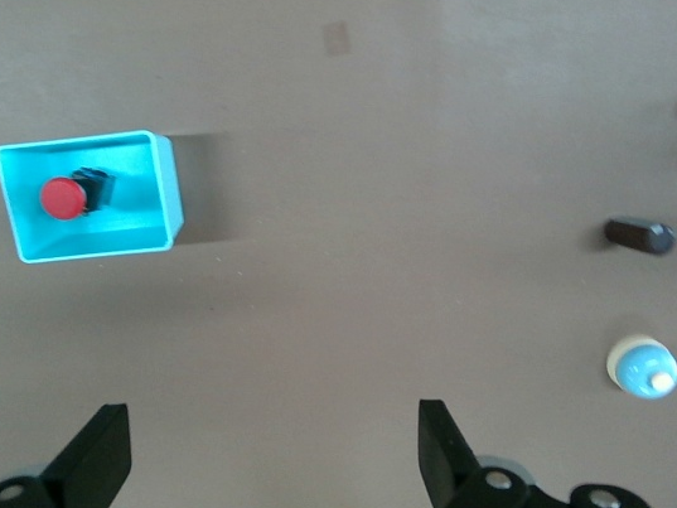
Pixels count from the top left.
> Which side edge of the image is the blue bin @ (140, 219) not close to, left or right?
Right.
> As a diptych made by cutting this image in two, which panel shows the blue bin @ (140, 219), left or right?
Left.
> Viewing the camera frame through a mirror by mistake, on which side of the gripper would the red button @ (61, 194) seem to be, left or right?
Right.
